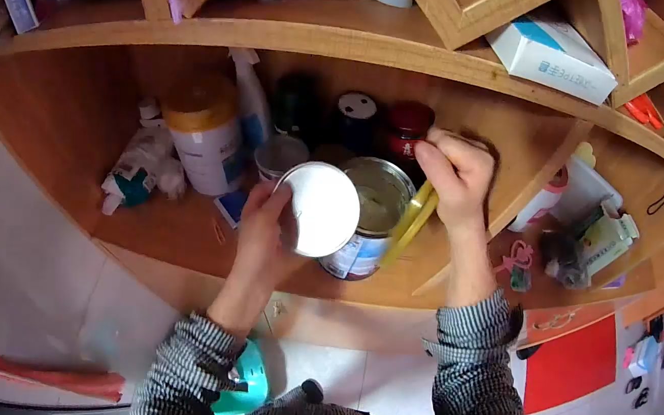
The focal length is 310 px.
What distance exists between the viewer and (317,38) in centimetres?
15.7

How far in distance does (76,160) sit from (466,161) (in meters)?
0.64

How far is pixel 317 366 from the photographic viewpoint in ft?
4.09

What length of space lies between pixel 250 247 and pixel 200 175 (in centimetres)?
26.3

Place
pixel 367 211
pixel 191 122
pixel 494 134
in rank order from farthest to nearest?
1. pixel 367 211
2. pixel 191 122
3. pixel 494 134

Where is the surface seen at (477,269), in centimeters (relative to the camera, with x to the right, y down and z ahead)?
(14.8, 6.6, 29.0)

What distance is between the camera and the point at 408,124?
53.6 cm

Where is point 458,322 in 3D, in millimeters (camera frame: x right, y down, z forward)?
(145, 133, 319)

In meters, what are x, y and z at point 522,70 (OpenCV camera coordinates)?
(0.111, -0.070, 0.140)

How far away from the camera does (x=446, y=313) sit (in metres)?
0.34

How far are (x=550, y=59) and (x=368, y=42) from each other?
4.31 inches

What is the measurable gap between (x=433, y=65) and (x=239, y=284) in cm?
28.0

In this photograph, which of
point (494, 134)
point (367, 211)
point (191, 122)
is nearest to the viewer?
point (494, 134)

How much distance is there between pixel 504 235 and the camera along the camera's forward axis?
623 mm

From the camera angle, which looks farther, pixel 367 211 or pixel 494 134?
pixel 367 211

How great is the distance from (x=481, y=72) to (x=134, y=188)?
59.6 centimetres

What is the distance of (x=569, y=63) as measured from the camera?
13.0 cm

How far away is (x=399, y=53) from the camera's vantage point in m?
0.16

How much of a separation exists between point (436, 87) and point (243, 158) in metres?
0.39

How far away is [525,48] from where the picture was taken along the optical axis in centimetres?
12.8

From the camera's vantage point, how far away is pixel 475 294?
0.30m
